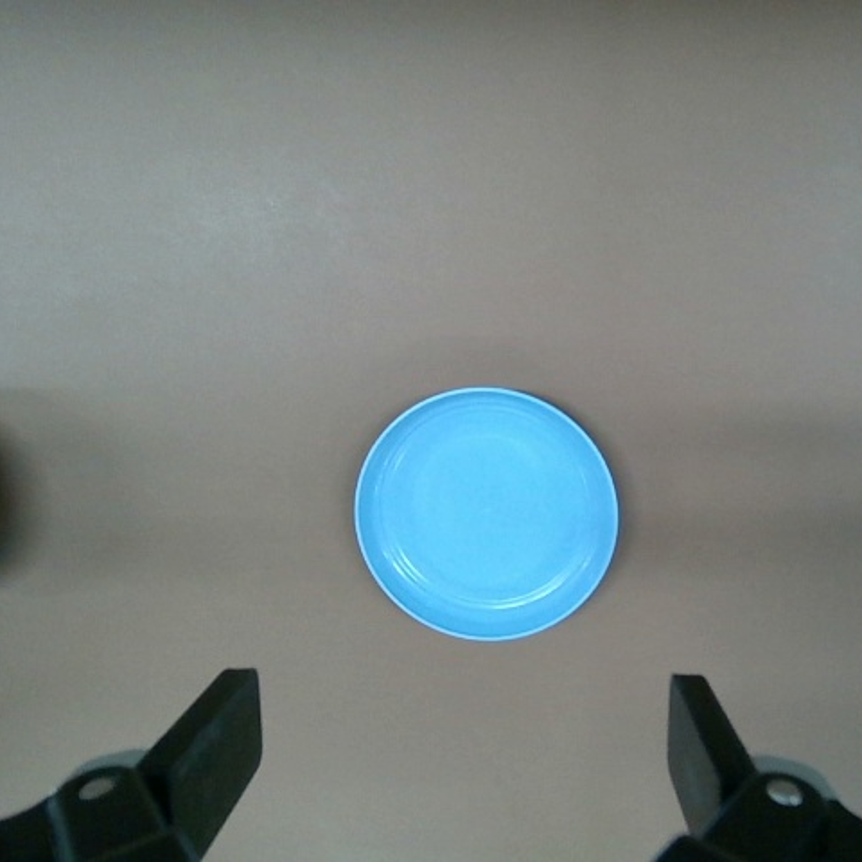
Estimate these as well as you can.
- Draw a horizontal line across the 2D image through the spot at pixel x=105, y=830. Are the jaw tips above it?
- Yes.
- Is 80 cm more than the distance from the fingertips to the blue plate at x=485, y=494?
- Yes.
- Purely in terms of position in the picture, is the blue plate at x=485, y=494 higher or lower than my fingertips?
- Higher.
